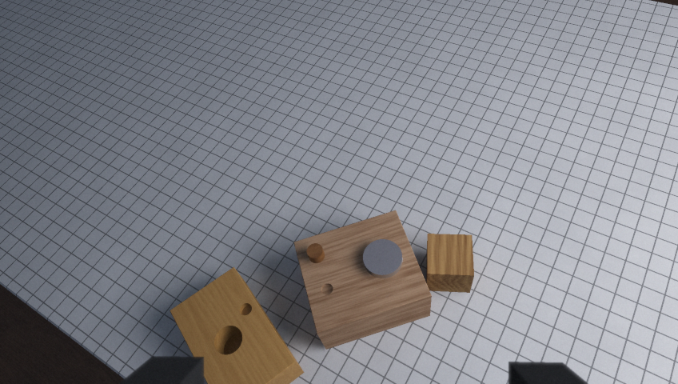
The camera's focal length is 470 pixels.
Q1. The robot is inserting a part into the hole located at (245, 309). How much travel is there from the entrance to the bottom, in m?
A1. 0.007 m.

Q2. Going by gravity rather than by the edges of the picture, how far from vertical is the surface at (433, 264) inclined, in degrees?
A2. 90°.

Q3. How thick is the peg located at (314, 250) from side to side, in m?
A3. 0.014 m.

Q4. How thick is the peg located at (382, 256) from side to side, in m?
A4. 0.034 m.

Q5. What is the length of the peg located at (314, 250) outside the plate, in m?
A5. 0.011 m.

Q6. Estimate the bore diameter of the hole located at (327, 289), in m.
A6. 0.010 m.

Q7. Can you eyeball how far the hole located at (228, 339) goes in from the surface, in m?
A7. 0.024 m.

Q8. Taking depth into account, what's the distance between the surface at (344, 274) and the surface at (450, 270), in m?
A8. 0.091 m.

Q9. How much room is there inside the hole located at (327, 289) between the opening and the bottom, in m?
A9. 0.003 m.

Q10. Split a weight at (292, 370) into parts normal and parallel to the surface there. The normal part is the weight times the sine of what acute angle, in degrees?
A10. 1°.

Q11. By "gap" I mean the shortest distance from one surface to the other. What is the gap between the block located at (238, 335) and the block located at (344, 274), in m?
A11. 0.027 m.

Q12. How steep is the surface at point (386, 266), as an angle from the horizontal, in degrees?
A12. 0°.

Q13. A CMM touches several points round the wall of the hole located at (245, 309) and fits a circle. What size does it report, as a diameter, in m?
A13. 0.011 m.

